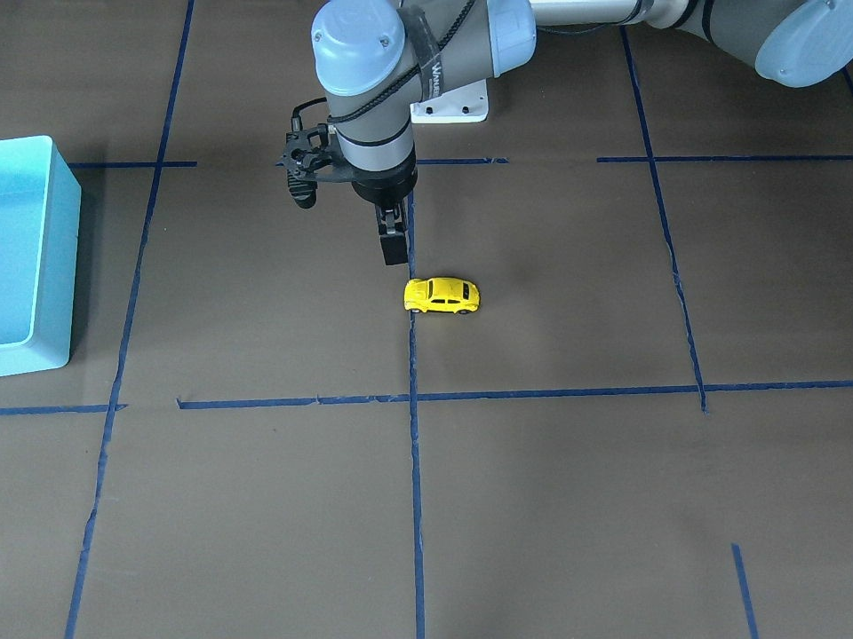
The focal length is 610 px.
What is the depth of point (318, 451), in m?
0.80
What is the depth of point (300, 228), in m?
0.93
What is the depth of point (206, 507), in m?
0.77
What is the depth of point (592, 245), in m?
0.95
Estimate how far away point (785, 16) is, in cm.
63.0
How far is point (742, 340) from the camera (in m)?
0.89
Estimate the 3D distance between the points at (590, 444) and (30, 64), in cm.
110.9
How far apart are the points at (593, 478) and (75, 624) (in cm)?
64.0
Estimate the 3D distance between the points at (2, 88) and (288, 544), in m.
0.90
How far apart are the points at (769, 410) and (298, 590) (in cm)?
66.1
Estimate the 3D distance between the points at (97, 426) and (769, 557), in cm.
87.7
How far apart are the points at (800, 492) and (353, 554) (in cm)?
58.4
